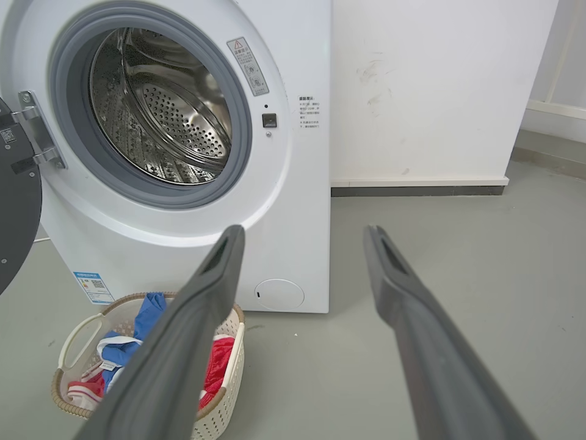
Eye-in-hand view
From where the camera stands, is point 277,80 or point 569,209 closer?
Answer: point 277,80
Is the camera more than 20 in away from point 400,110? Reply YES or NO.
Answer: YES
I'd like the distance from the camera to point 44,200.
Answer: roughly 23.6 in
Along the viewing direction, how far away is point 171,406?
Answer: roughly 2.4 in
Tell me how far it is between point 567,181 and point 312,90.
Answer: roughly 51.8 in
